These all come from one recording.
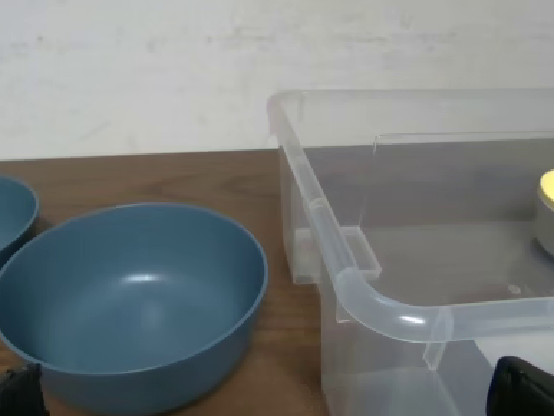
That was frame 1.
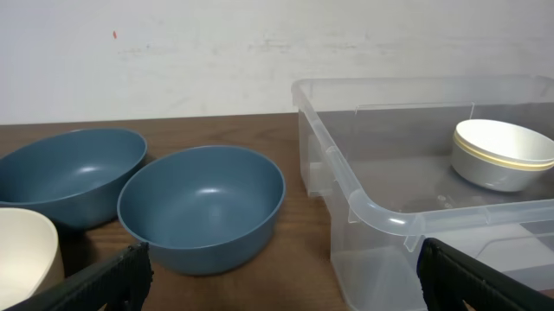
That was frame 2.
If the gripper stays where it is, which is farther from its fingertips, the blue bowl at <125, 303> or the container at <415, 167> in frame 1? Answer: the container
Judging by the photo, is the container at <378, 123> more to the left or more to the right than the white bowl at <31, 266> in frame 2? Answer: right
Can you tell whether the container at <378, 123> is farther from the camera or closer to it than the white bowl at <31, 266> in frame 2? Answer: farther
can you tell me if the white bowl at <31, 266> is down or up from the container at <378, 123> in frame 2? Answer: down
